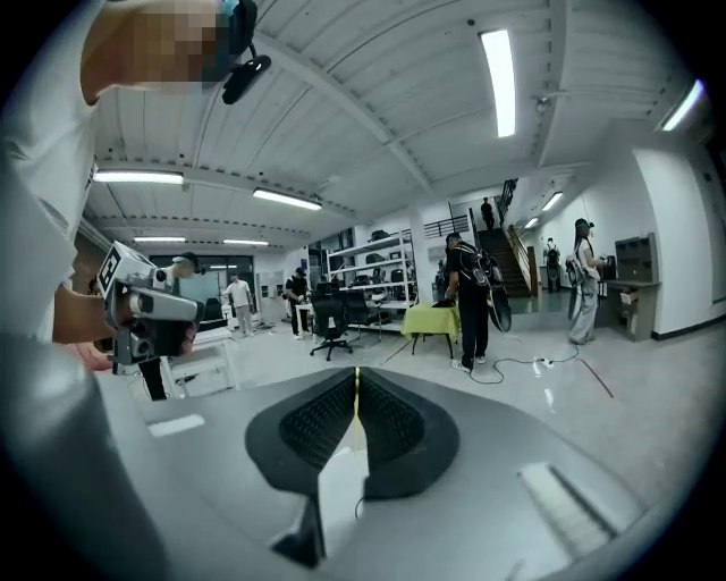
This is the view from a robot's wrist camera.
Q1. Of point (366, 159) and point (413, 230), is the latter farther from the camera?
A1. Yes.

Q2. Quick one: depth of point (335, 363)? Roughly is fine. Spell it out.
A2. Two hundred thirty-seven centimetres.

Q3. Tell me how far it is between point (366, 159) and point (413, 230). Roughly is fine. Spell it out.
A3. One hundred seventy-one centimetres.

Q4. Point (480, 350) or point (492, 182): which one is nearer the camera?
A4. Point (480, 350).

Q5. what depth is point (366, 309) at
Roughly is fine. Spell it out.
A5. Two hundred ninety-six centimetres.

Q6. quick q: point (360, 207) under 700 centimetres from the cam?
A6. Yes.

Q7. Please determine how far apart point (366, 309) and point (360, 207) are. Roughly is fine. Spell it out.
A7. Two hundred sixty-one centimetres.

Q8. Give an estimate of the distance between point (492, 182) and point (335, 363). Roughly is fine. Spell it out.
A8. Four hundred twelve centimetres.

